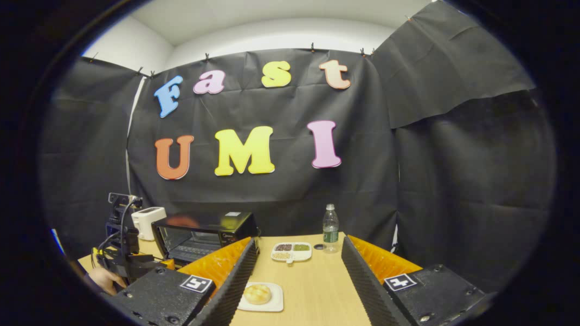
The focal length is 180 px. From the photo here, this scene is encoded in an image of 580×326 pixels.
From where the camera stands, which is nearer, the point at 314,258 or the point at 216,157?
the point at 314,258

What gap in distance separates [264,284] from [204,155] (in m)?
0.858

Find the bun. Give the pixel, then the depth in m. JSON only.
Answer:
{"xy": [257, 293], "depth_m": 0.296}

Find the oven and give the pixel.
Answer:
(203, 234)

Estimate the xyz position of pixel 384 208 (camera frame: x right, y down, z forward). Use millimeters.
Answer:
(566, 306, 892)

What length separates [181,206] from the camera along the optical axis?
920mm

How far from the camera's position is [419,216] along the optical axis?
2.202 feet

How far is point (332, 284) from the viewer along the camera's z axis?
1.248 ft

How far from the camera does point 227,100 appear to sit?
99.2cm

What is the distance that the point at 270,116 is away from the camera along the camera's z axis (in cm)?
99.4

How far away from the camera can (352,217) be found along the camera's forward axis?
3.009ft

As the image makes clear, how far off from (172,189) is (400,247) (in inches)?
59.86

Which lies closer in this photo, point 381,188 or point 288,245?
point 288,245

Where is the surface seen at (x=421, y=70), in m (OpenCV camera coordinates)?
(0.649, -0.549, 0.548)

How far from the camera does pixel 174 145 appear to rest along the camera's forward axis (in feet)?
3.112

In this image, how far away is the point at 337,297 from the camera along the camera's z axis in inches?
12.28

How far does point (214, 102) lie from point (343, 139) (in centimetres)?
85.1

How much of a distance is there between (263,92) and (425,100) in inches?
36.51

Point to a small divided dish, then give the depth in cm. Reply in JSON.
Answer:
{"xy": [291, 251], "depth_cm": 61.2}

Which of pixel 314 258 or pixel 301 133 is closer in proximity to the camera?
pixel 314 258
